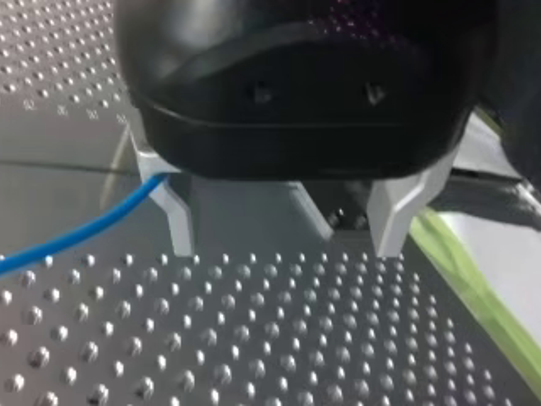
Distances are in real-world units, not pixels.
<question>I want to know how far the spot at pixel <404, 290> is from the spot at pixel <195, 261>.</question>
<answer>0.16 m.</answer>
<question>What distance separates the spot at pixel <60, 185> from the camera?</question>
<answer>0.28 m.</answer>
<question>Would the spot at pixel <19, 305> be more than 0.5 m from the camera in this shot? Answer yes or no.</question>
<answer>No.</answer>
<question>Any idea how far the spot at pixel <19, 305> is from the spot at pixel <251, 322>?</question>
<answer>0.11 m.</answer>
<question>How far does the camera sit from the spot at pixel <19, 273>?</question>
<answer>0.23 m.</answer>
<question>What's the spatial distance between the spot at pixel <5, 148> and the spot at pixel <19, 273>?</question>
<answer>0.09 m.</answer>
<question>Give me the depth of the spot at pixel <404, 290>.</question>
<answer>0.37 m.</answer>
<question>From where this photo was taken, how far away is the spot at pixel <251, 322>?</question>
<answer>0.27 m.</answer>
